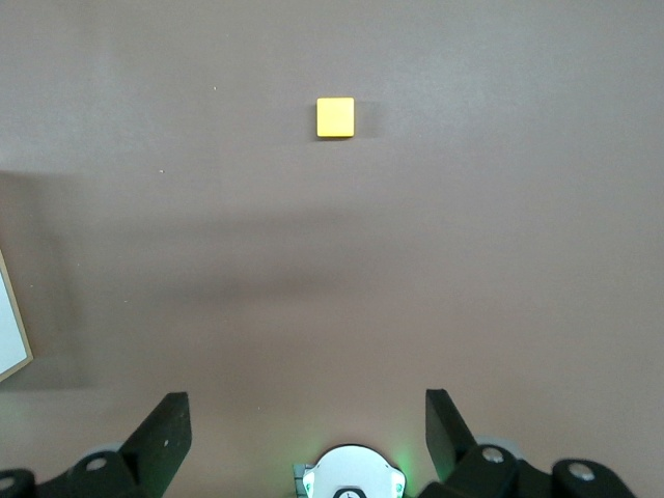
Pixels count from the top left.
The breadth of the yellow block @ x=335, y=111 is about 5 cm.
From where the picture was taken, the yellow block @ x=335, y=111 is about 55 cm away.
